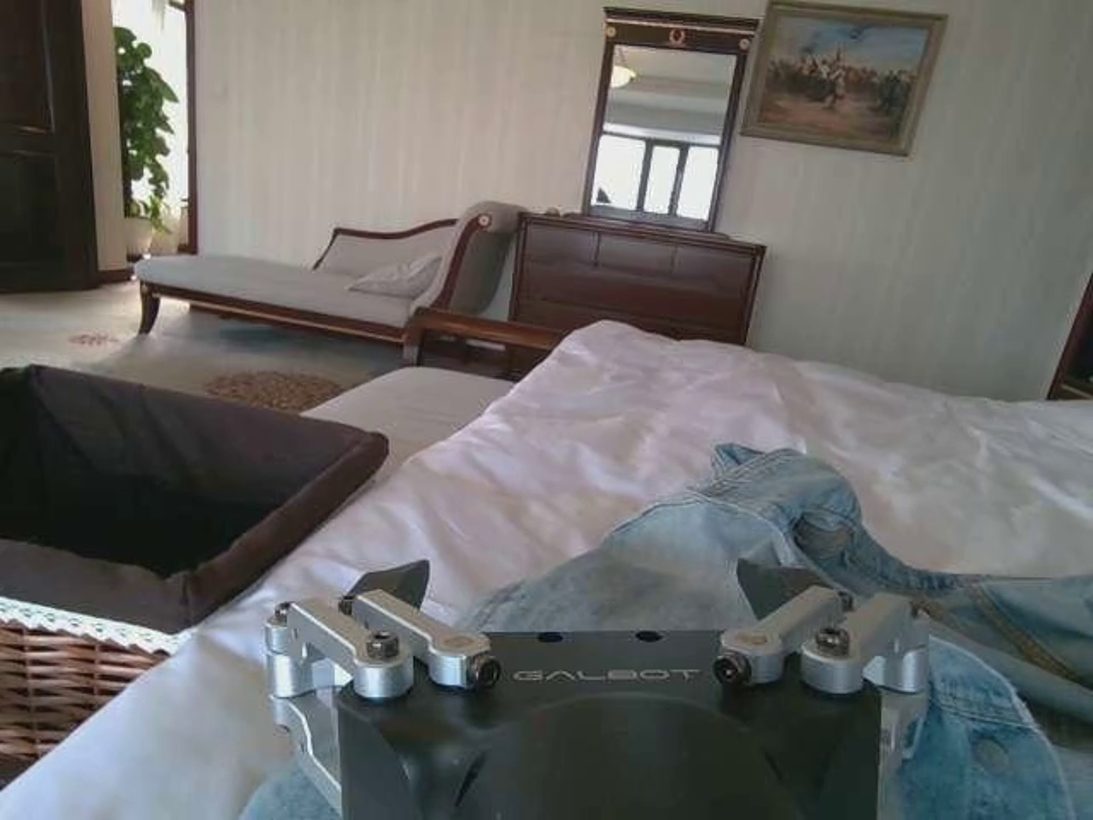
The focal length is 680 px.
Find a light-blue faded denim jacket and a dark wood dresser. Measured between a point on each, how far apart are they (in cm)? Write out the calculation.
Light-blue faded denim jacket: at (779, 508), depth ≈ 36.9 cm
Dark wood dresser: at (677, 282), depth ≈ 314.1 cm
Gap across the image ≈ 83.3 cm
Depth gap = 314.1 - 36.9 = 277.2 cm
Straight-line distance = √(gap across the image² + depth gap²) = √(83.3² + 277.2²) = 289.4 cm
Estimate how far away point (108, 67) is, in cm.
427.3
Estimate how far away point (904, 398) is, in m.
1.469
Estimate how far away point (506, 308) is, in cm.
369.4
